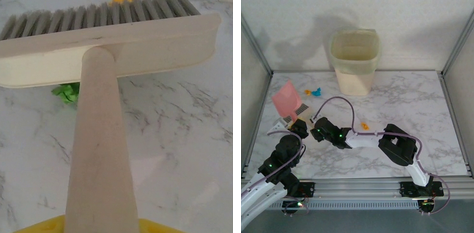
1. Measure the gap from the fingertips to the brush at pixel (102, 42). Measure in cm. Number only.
10.6
